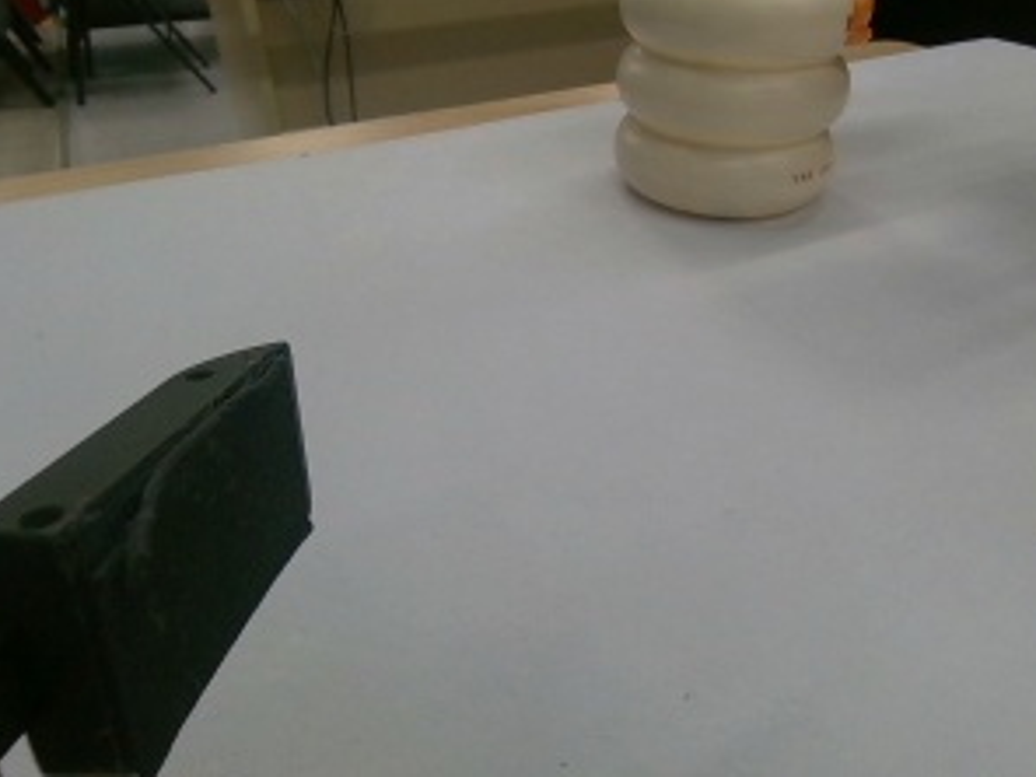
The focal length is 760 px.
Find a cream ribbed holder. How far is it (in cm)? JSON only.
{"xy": [736, 78], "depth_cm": 30.2}
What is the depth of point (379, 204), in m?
0.347
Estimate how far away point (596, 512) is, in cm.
19.5
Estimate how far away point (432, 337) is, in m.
0.258
